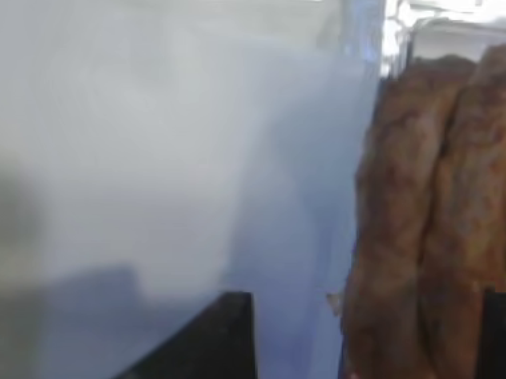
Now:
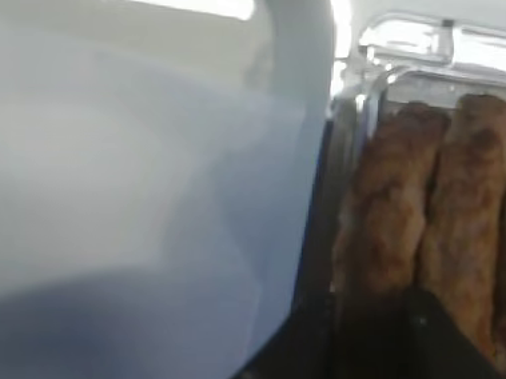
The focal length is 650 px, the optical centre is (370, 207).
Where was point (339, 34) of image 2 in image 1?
out of view
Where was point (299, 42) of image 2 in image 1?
[359, 6]
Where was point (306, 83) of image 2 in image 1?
[366, 44]
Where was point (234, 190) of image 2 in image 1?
[302, 141]
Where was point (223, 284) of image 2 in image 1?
[293, 225]
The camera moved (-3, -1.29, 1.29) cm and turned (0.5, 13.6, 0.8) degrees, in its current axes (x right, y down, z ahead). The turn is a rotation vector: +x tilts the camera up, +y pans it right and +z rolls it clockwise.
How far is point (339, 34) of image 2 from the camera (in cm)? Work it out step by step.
In image 1: out of view, so can't triangulate
Depth by eye: about 16.4 cm
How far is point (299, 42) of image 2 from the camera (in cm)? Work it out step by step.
In image 1: (359, 6)
Lens distortion: small
Corrected for the turn = (359, 6) rotated by (-0.5, -13.6, -0.8) degrees = (198, 7)
Disparity in x = 198 - 299 = -101 px
Pixels from centre = 198 - 370 = -172 px
Depth = (focal length * move right - pixels from centre * move ahead) / disparity = (650 * (-3) - (-172) * 1.29) / (-101) = (-1950 - (-221.88)) / (-101) = -1728.12 / (-101) = 17.1 cm
